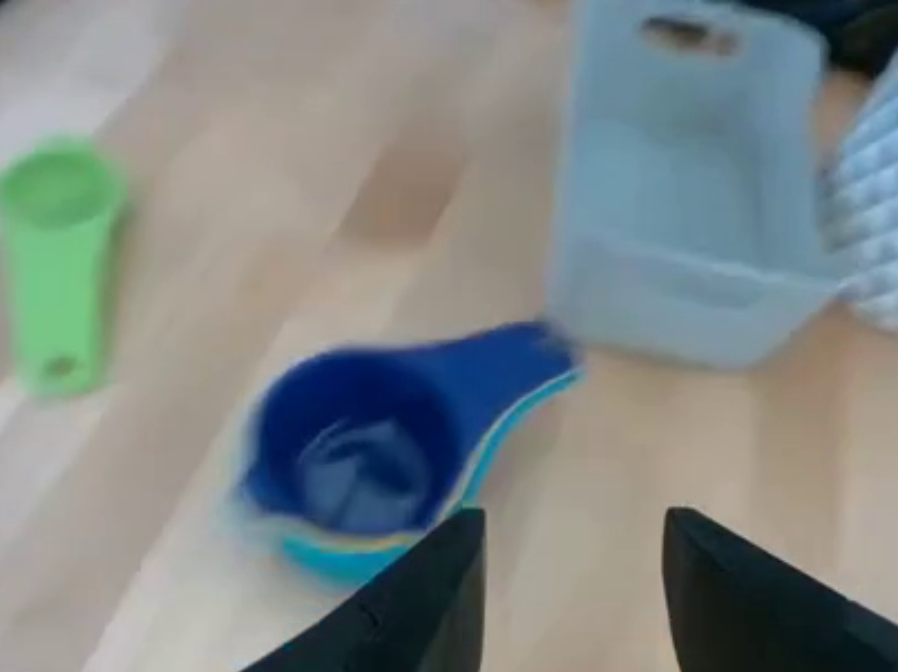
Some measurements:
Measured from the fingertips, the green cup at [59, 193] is 13.7in away.
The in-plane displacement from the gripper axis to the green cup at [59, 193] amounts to 8.9in left and 1.4in up.
